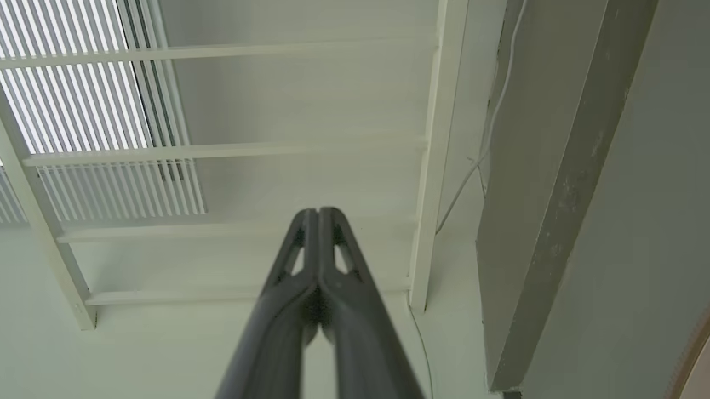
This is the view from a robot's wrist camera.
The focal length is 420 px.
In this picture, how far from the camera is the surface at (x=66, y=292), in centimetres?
93.8 centimetres.
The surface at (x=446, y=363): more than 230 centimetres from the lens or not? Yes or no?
No.
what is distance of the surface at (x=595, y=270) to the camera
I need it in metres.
0.766 metres.
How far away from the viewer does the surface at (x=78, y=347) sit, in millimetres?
977 millimetres.
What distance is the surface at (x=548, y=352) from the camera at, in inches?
36.5 inches.
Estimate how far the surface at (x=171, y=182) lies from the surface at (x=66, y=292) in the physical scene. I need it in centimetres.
37.3 centimetres.
